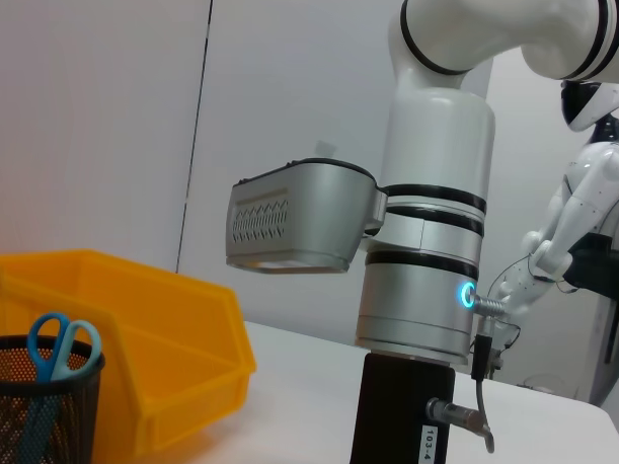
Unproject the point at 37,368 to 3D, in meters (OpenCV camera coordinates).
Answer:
(-0.162, 0.082, 0.370)

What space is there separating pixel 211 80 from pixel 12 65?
35.8 cm

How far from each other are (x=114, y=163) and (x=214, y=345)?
285 mm

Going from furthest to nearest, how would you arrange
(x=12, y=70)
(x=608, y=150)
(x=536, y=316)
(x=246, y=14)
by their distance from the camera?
(x=536, y=316)
(x=608, y=150)
(x=246, y=14)
(x=12, y=70)

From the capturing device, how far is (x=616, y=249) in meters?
1.987

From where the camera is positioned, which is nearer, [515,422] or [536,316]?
[515,422]

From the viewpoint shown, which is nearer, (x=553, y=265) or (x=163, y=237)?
(x=163, y=237)

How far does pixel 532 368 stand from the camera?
2302 millimetres

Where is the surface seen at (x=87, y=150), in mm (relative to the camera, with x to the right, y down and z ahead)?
(-233, -86, 649)

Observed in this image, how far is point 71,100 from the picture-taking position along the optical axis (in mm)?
607

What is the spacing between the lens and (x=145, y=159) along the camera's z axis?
0.763 m

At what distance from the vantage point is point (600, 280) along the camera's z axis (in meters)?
1.968

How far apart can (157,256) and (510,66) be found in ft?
6.290

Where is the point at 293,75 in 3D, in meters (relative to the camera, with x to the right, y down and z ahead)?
(-0.022, -0.214, 0.846)

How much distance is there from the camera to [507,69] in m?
2.368

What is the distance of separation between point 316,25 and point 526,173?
173.3 centimetres

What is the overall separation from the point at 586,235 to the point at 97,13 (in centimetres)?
174.8

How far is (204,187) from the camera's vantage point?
0.878 m

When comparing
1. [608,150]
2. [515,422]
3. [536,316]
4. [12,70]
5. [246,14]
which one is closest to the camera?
[12,70]

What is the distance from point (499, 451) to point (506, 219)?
1921 millimetres

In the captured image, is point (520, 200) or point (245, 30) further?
point (520, 200)

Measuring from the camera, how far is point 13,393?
12.64 inches

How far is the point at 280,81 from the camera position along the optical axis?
849 millimetres
